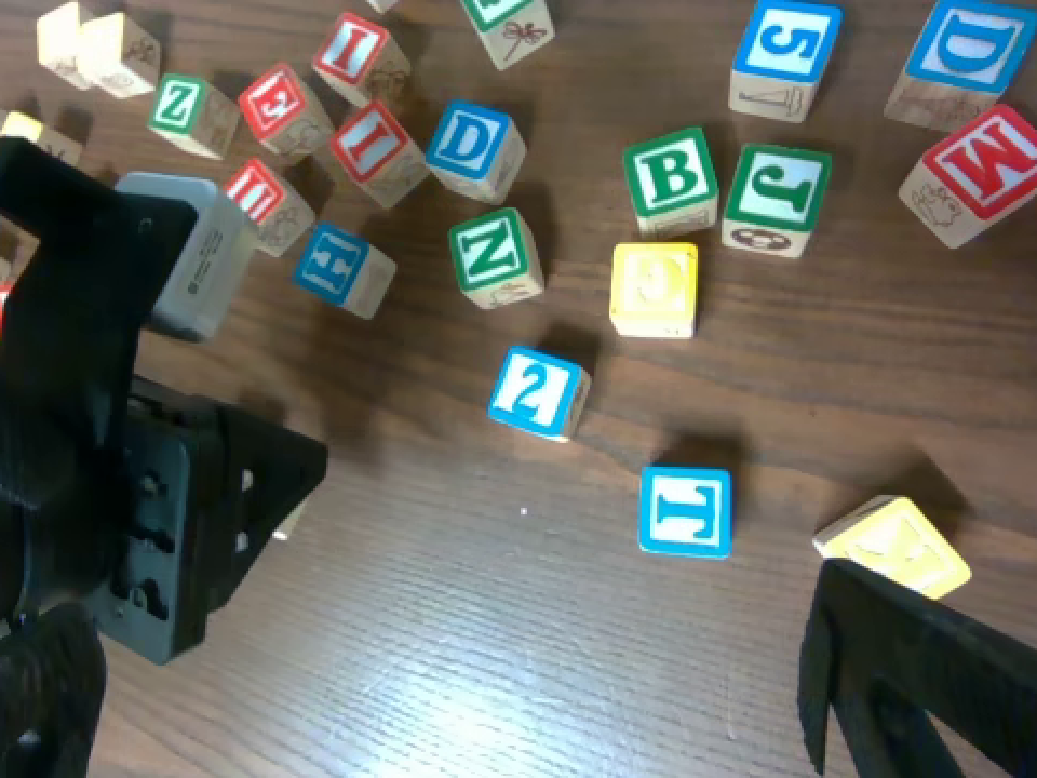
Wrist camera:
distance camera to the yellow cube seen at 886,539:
0.22 metres
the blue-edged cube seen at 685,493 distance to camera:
0.25 metres
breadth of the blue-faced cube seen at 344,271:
0.04 metres
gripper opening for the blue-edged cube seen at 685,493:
0.03 metres
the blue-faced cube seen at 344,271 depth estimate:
0.31 metres
